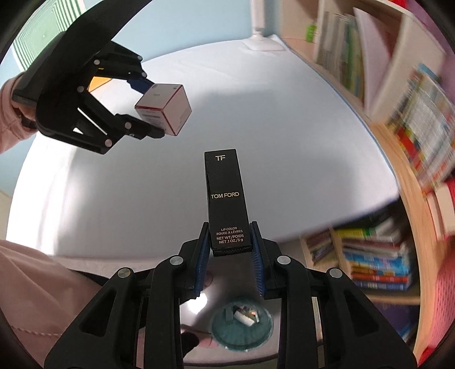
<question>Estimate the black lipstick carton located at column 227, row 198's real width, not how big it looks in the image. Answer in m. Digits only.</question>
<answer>0.026</answer>
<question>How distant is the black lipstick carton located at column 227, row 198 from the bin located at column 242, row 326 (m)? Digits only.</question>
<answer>0.876</answer>
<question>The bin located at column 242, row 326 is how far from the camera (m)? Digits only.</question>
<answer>0.654</answer>
